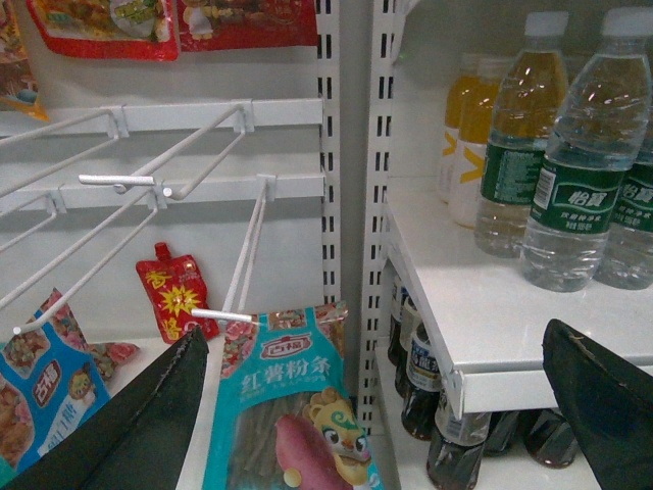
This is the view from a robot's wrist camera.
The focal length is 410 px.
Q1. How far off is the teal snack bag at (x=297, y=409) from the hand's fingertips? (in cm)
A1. 42.9 cm

